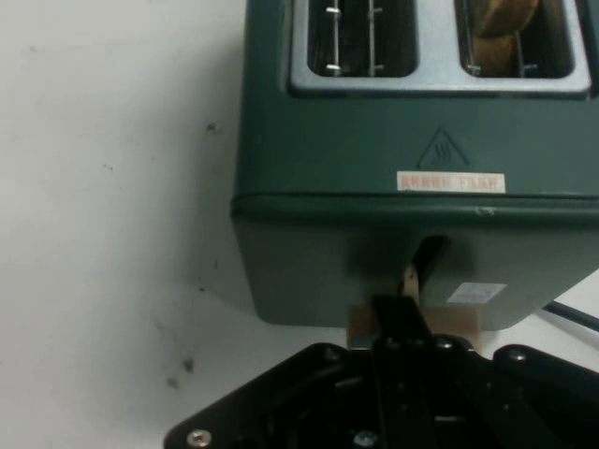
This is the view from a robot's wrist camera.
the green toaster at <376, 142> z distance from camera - 0.170 meters
